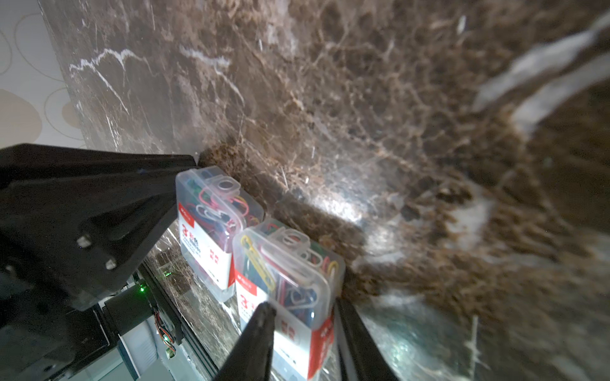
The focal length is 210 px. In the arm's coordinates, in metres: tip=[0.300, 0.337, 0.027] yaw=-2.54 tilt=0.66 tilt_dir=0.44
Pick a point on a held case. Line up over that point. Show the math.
Held case: at (287, 274)
Where the gripper would land: (305, 310)
Offset right in the image ≈ -0.005 m
Offset up in the image ≈ 0.021 m
Image right, in the arm's axes = (cos(yaw), sin(yaw)) = (cos(-2.54), sin(-2.54)) = (-0.824, -0.566)
Image up, in the arm's axes = (-sin(yaw), cos(yaw)) = (0.566, -0.824)
Move = offset right · image right + offset up · image up = -0.005 · (-0.824, -0.566) + 0.021 · (0.566, -0.824) = (0.016, -0.014) m
Goal = tip + move = (0.300, 0.337) + (0.016, -0.014) = (0.316, 0.323) m
Length of the move = √(0.016² + (-0.014)²) = 0.021 m
Lined up before moving (within 0.02 m)? 0.021 ≥ 0.02, so no
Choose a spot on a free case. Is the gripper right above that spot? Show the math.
Free case: at (211, 214)
Where the gripper would land: (305, 310)
Offset right in the image ≈ -0.056 m
Offset up in the image ≈ 0.030 m
Image right, in the arm's axes = (cos(yaw), sin(yaw)) = (cos(-2.54), sin(-2.54)) = (-0.824, -0.566)
Image up, in the arm's axes = (-sin(yaw), cos(yaw)) = (0.566, -0.824)
Move = offset right · image right + offset up · image up = -0.056 · (-0.824, -0.566) + 0.030 · (0.566, -0.824) = (0.063, 0.007) m
Goal = tip + move = (0.300, 0.337) + (0.063, 0.007) = (0.363, 0.344) m
Length of the move = √(0.063² + 0.007²) = 0.063 m
Lined up (within 0.02 m)? 0.063 ≥ 0.02, so no
